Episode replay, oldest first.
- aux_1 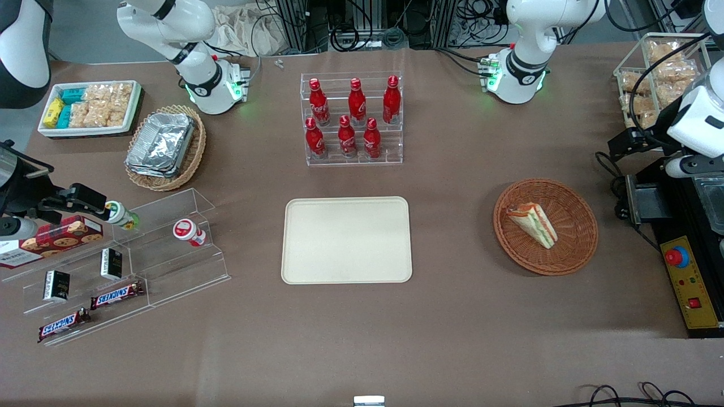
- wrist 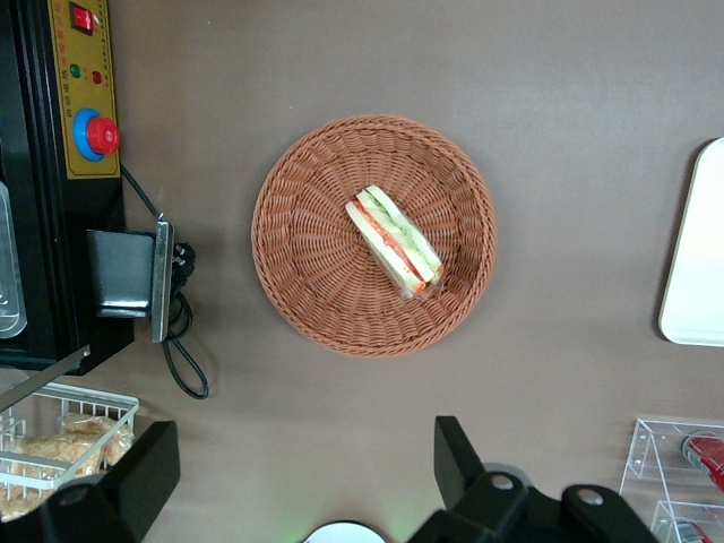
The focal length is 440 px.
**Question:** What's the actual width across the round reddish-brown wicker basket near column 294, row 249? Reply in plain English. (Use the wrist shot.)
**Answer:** Approximately 29.1 cm.

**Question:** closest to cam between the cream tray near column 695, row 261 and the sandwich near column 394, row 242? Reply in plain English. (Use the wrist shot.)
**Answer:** The sandwich is nearer the lens.

